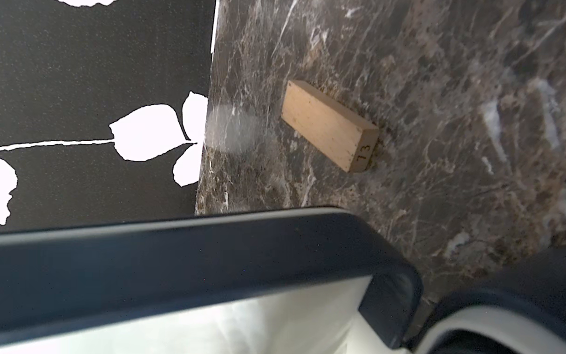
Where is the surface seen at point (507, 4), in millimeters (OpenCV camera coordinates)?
(81, -58, 131)

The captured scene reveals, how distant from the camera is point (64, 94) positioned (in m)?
0.317

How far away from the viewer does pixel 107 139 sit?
1.198 feet

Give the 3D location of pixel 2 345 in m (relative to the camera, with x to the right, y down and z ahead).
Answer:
(-0.058, 0.032, 0.056)

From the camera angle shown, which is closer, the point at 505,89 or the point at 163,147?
the point at 505,89

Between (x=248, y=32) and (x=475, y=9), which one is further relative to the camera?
(x=248, y=32)

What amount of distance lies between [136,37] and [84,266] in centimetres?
30.9

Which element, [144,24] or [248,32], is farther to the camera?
[144,24]

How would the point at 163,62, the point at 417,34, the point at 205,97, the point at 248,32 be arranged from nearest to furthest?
the point at 417,34
the point at 248,32
the point at 163,62
the point at 205,97

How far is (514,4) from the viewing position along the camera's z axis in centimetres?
12.9

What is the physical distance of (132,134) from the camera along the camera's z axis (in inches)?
14.86

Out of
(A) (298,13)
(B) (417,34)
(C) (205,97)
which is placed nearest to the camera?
(B) (417,34)

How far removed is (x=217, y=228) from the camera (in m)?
0.094

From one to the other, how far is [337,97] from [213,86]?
19.9 cm

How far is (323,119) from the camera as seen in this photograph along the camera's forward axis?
195 millimetres

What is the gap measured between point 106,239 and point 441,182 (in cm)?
14.2

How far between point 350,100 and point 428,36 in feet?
0.167

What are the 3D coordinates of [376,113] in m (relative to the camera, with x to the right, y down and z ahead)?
(0.050, -0.031, 0.181)

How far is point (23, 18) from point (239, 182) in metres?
0.227

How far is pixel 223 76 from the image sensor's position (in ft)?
1.099

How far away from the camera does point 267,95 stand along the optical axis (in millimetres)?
270

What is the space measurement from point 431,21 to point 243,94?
18.1 cm

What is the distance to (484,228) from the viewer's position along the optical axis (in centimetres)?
13.9
